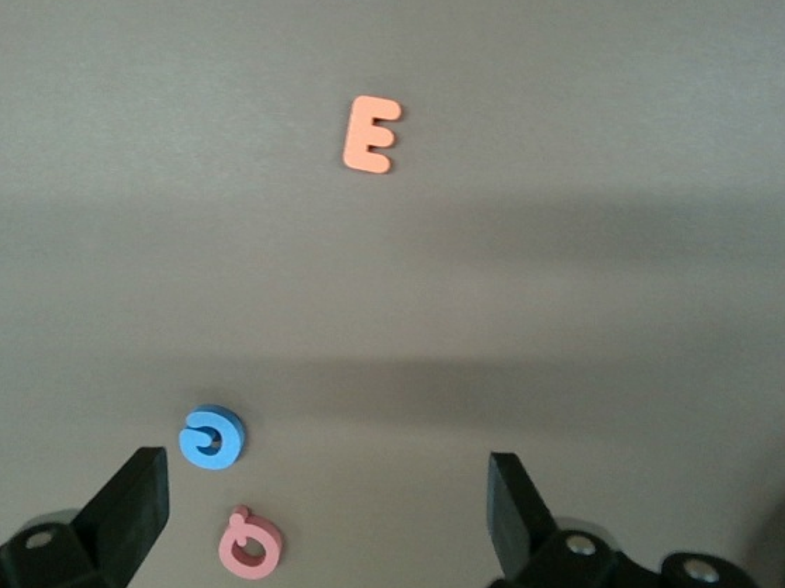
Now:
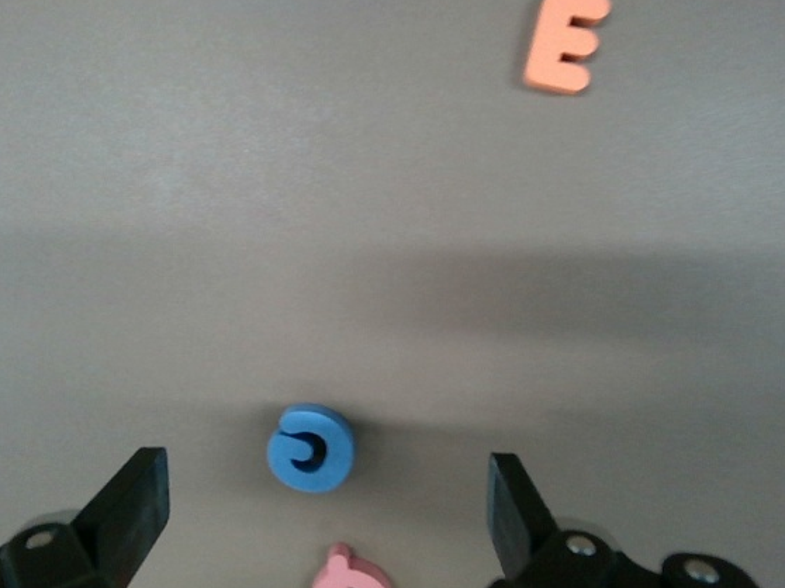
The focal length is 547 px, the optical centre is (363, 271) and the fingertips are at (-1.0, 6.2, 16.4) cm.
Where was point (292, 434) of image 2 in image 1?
[196, 428]
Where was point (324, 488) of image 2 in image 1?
[222, 466]
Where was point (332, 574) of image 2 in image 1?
[233, 527]
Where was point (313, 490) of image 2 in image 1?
[214, 467]
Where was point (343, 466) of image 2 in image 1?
[235, 450]
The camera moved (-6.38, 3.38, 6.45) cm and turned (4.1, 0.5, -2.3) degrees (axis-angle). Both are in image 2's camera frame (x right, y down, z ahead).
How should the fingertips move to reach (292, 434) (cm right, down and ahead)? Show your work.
In image 1: (196, 428)
Lens distortion: small
Corrected for the turn = (196, 428) rotated by (-4.1, -0.5, 2.3) degrees = (180, 465)
Disparity in x = 180 - 292 = -112 px
Pixels from centre = 180 - 363 = -183 px
Depth = (focal length * move right - pixels from centre * move ahead) / disparity = (547 * (-6.38) - (-183) * 6.45) / (-112) = (-3489.86 - (-1180.35)) / (-112) = -2309.51 / (-112) = 20.6 cm
Right of the camera = (x - centre x) * depth / focal length = (292 - 363) * 20.6 / 547 = -2.7 cm
Down from the camera = (y - centre y) * depth / focal length = (434 - 271) * 20.6 / 547 = 6.1 cm
From the fingertips = (right, down, depth) - fingertips = (-2.7, 6.1, 20.6) - (-1.0, 6.2, 16.4) = (-1.7, -0.1, 4.2) cm
Would the fingertips close on that exact spot? no
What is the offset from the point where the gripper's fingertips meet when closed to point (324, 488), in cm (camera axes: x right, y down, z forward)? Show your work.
In image 1: (222, 466)
Lens distortion: small
Corrected for the turn = (222, 466) rotated by (-4.1, -0.5, 2.3) degrees = (204, 506)
Disparity in x = 204 - 324 = -120 px
Pixels from centre = 204 - 363 = -159 px
Depth = (focal length * move right - pixels from centre * move ahead) / disparity = (547 * (-6.38) - (-159) * 6.45) / (-120) = (-3489.86 - (-1025.55)) / (-120) = -2464.31 / (-120) = 20.5 cm
Right of the camera = (x - centre x) * depth / focal length = (324 - 363) * 20.5 / 547 = -1.5 cm
Down from the camera = (y - centre y) * depth / focal length = (488 - 271) * 20.5 / 547 = 8.1 cm
From the fingertips = (right, down, depth) - fingertips = (-1.5, 8.1, 20.5) - (-1.0, 6.2, 16.4) = (-0.5, 1.9, 4.1) cm
Would the fingertips close on that exact spot? no
